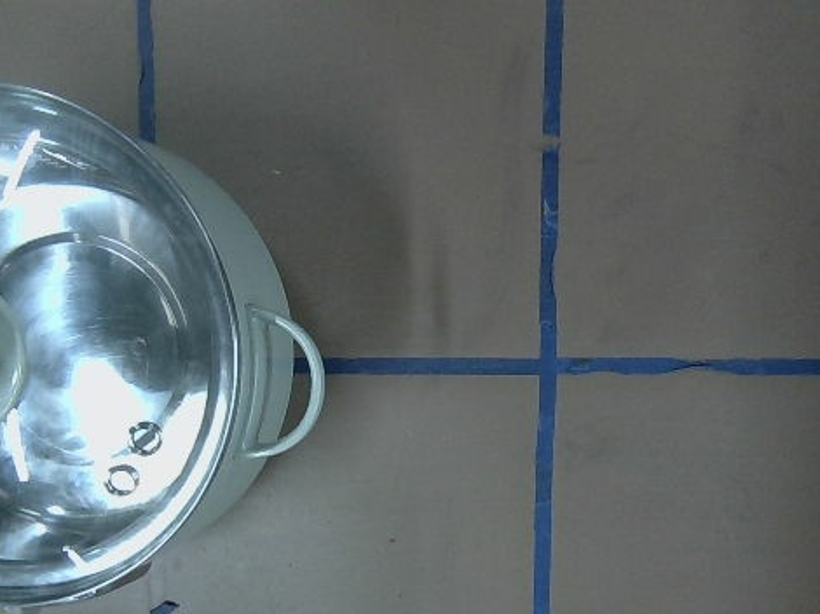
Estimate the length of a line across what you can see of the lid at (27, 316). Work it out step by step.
Physical size ≈ 24.1 cm
Endpoints: (27, 89), (27, 602)
Size in pixels = 602 - 89 = 513 px
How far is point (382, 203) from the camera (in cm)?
48.7
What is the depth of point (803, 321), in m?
0.474
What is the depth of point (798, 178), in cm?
46.6
